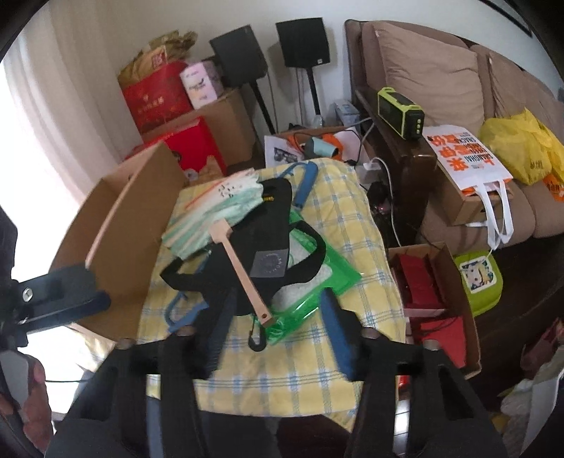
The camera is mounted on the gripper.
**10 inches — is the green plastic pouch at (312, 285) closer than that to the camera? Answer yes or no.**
Yes.

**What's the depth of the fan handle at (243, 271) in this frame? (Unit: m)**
About 0.177 metres.

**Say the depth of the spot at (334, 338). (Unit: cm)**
About 8.3 centimetres.

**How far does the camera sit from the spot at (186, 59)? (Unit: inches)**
About 21.9 inches.

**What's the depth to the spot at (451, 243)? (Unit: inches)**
About 17.3 inches.

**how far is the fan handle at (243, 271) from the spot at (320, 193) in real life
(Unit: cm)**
About 20.3 centimetres.

